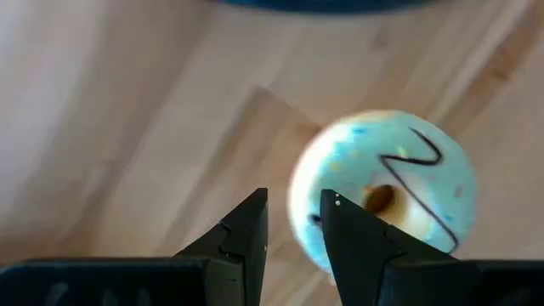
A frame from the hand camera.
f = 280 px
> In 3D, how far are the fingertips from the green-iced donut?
42mm
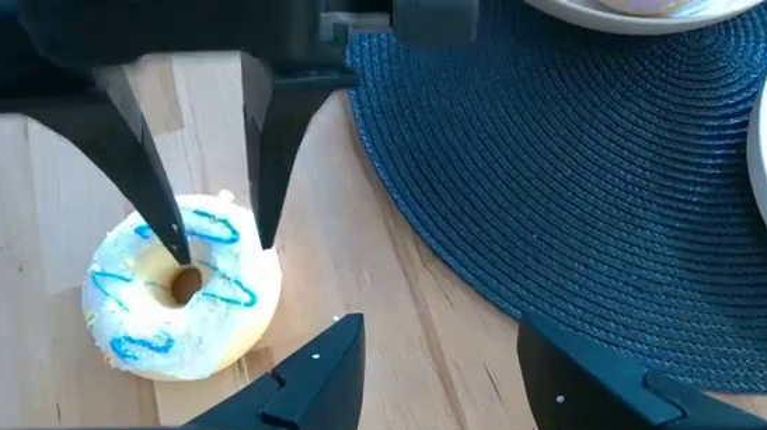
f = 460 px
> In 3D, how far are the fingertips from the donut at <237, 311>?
115mm
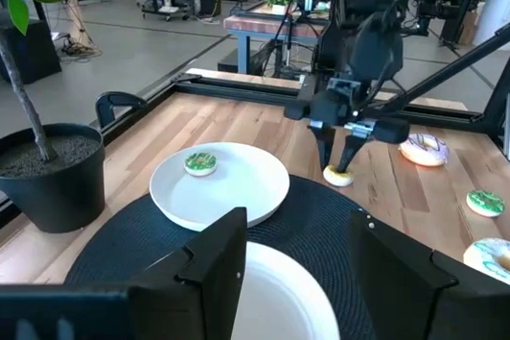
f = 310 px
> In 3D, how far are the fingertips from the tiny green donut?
397mm
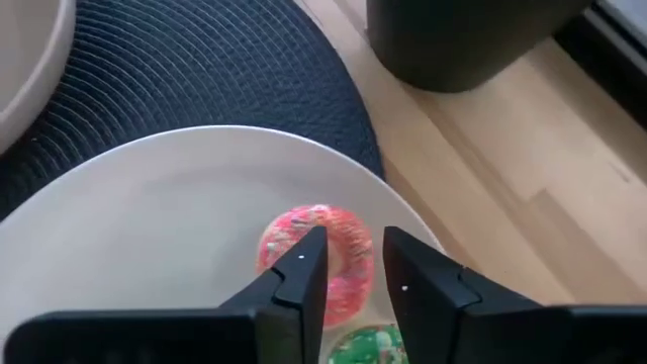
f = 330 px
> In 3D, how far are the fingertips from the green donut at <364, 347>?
43mm
